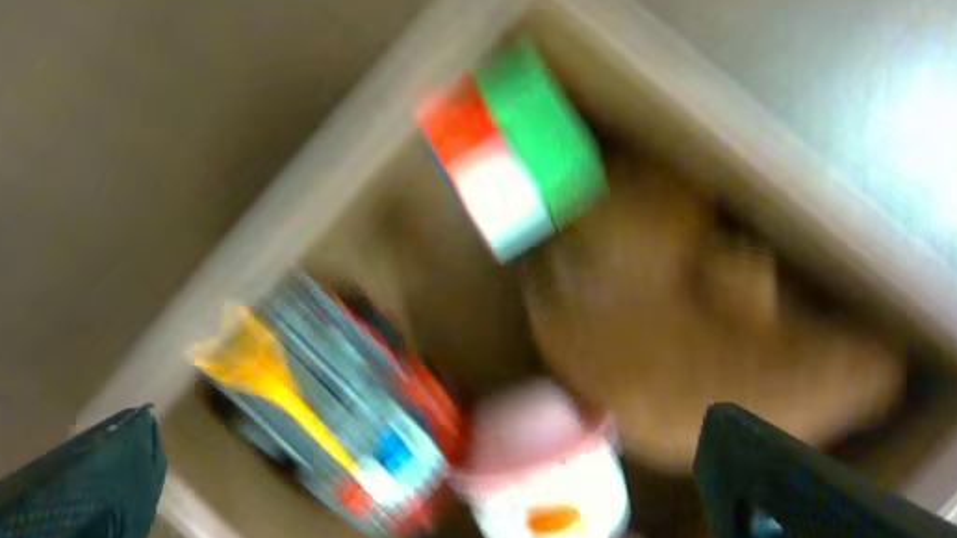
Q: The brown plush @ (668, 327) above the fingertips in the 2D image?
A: yes
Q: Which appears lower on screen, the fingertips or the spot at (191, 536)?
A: the spot at (191, 536)
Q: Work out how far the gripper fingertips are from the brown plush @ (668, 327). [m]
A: approx. 0.129 m
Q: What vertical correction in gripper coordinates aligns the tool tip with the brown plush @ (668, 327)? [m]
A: down by 0.045 m
